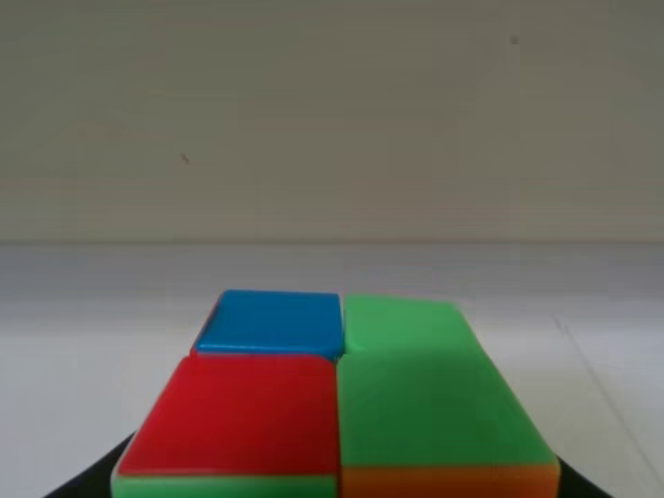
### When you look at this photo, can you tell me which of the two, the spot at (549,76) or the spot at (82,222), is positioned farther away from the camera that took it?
spot at (82,222)

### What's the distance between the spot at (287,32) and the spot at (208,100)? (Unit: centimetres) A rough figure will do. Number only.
4

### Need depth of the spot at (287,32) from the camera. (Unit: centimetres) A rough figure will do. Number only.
18

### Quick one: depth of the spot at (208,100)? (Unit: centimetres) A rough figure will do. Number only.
20

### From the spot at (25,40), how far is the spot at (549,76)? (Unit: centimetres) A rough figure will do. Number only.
22

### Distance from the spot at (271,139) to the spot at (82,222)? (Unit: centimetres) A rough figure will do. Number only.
11

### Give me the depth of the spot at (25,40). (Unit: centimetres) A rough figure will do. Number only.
18

